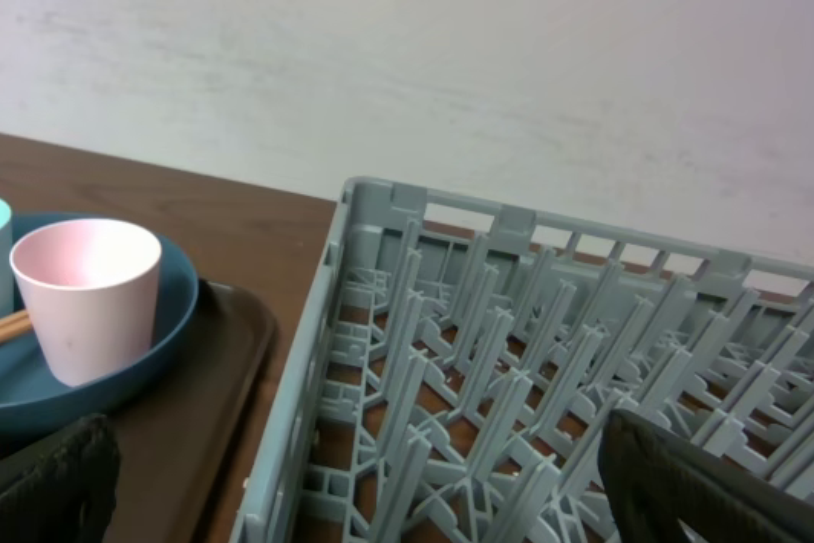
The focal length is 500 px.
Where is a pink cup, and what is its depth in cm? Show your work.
Pixel: (84, 260)
Opposite edges: (72, 220), (127, 367)
Size in pixels = √((127 − 72)² + (367 − 220)²) = 157 px
Real size ≈ 9.3 cm
Distance from the camera = focal length × real size ÷ size in pixels = 500 × 9.3 ÷ 157 = 29.6 cm
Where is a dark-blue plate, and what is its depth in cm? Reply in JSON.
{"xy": [0, 390], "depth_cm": 28.3}
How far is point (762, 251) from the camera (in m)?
0.59
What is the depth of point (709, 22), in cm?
48.0
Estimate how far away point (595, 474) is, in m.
0.28
